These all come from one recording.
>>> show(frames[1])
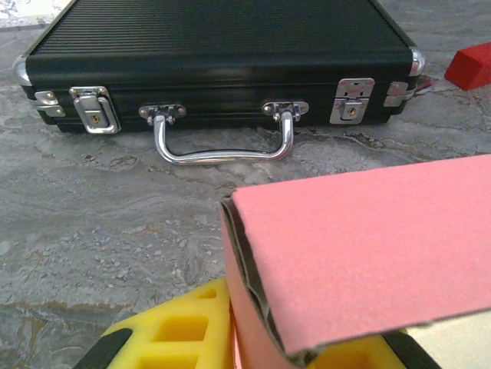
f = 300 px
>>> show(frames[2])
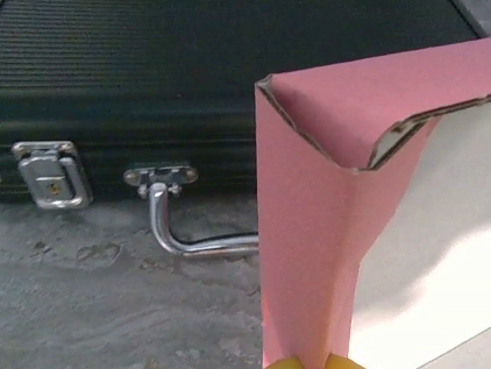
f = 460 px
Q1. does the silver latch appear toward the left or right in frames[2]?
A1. Left.

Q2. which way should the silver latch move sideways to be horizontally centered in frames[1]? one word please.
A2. Left.

